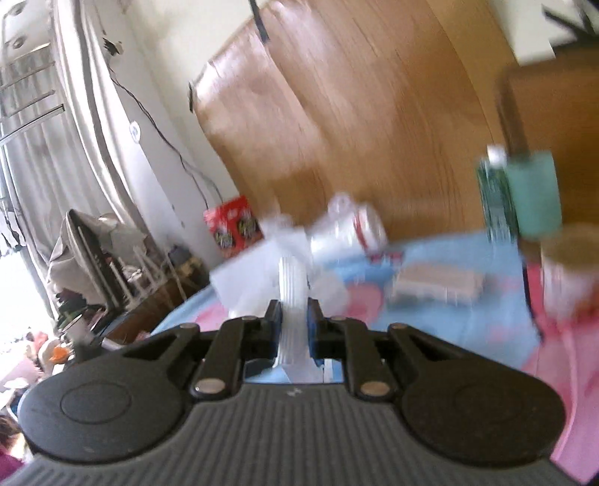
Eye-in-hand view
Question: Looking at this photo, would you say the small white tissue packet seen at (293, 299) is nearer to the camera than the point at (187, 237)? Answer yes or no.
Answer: Yes

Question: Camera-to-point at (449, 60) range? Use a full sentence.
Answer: The camera is separated from the point at (449, 60) by 29.8 cm.

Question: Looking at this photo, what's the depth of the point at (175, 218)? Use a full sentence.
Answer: The z-distance from the camera to the point at (175, 218) is 83.2 cm.

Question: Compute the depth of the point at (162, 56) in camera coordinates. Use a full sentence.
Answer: The distance from the camera to the point at (162, 56) is 68.3 cm.

